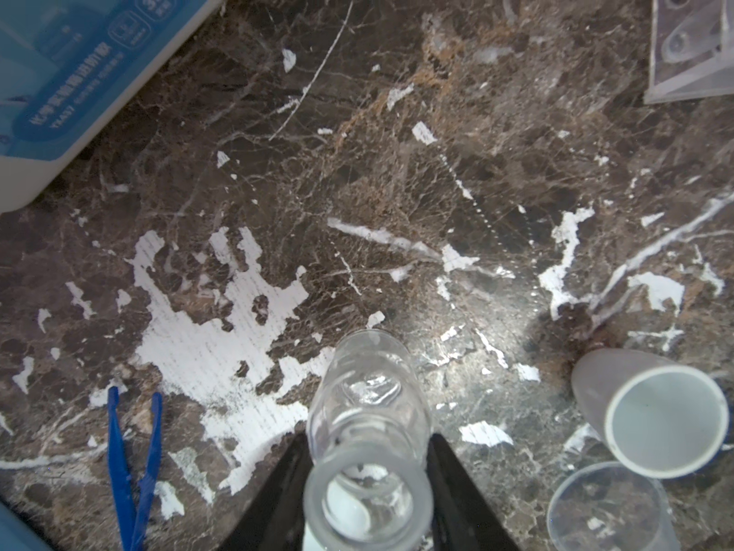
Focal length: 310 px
what is distance of the surface at (452,177) to the camera
(in inches)
Its depth is about 5.7 in.
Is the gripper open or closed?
The gripper is partly open, with its fingers on either side of a clear container.
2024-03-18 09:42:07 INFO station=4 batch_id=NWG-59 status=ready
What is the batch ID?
The batch ID is NWG-59.
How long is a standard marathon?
About 42.2 kilometres
Give me the depth of the surface at (684,184). (in inches)
Maybe 5.5 in.
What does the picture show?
A gripper's dark fingers are around a clear container above a worn brown marble-patterned surface, with blue tweezers, a white cup, a clear cup and a blue-and-white box nearby.
Distance of the point at (652,419) from the lens (inches)?
5.4 in or so.
